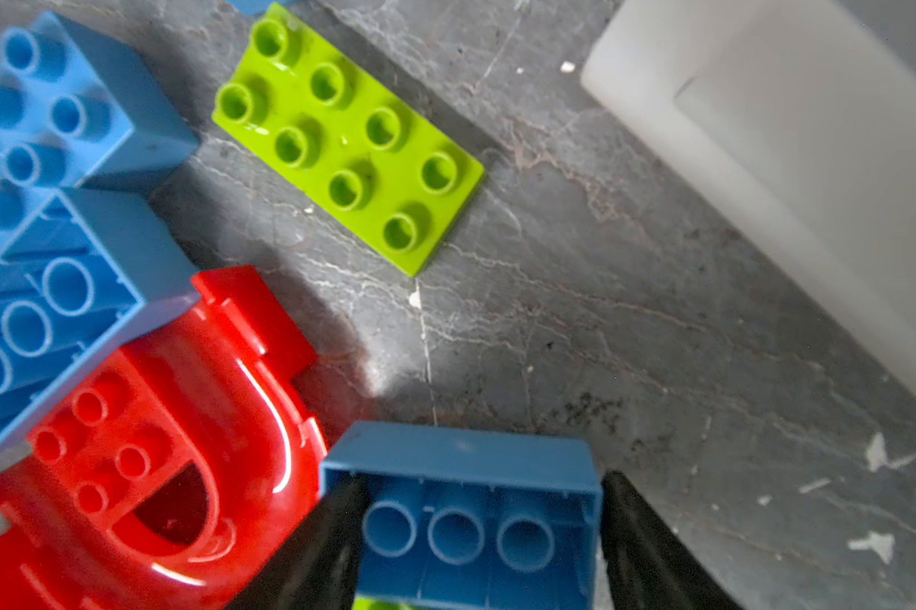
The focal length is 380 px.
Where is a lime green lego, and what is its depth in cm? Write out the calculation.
Position in the image: (302, 107)
Endpoints: (242, 58), (451, 225)
Size in the image = sqrt((451 - 242)^2 + (225 - 58)^2) = 268 px
True size: about 6.4 cm
Distance = focal length * true size / size in the image = 380 * 6.4 / 268 = 9.1 cm
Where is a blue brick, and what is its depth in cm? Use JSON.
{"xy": [110, 248], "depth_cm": 8.8}
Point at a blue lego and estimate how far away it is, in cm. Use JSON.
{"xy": [480, 523], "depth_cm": 8.3}
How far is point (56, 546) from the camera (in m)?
0.111
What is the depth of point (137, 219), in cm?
9.7
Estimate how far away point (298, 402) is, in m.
0.097
